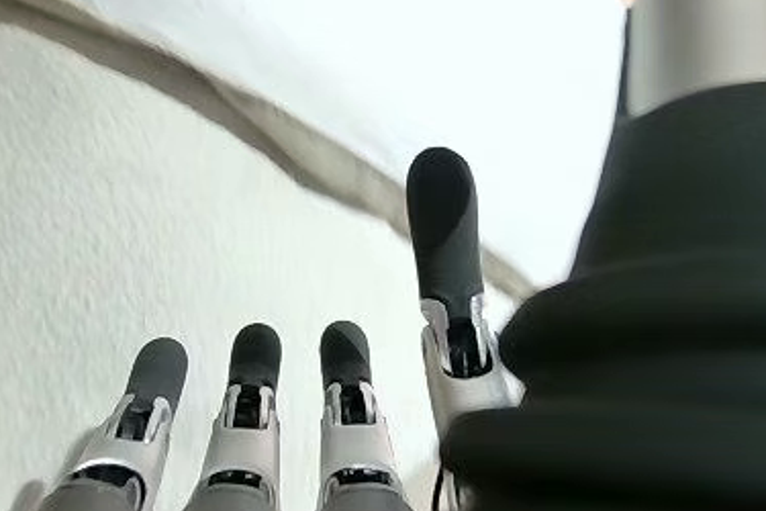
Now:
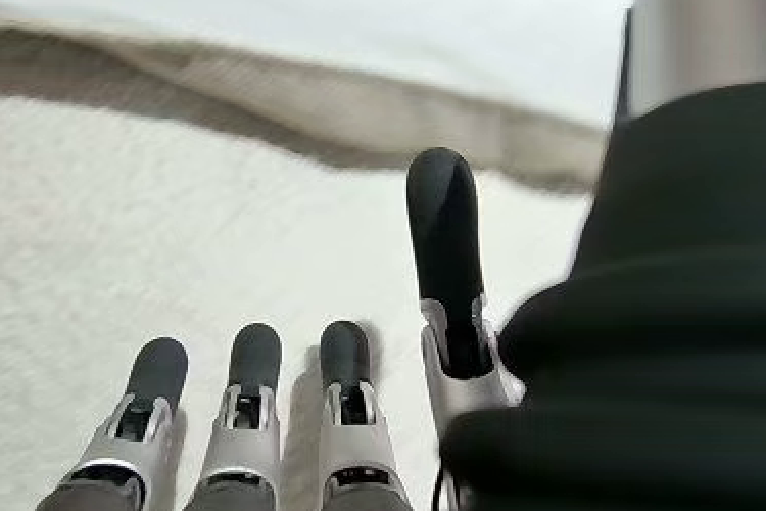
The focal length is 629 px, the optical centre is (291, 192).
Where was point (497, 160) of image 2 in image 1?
[378, 206]
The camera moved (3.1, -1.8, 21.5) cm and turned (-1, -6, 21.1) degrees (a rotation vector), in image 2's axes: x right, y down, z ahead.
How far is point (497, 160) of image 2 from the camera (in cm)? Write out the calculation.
In image 1: (378, 206)
Lens distortion: small
With the camera's turn undone = (378, 206) rotated by (1, 6, -21.1) degrees = (442, 150)
Disparity in x = 442 − 497 = -55 px
Pixels from centre = 442 − 291 = 151 px
Depth = (focal length × move right − pixels from centre × move ahead) ÷ disparity = (629 × 3.1 − 151 × 21.5) ÷ (-55) = (1949.9 − 3246.5) ÷ (-55) = -1296.6 ÷ (-55) = 23.6 cm
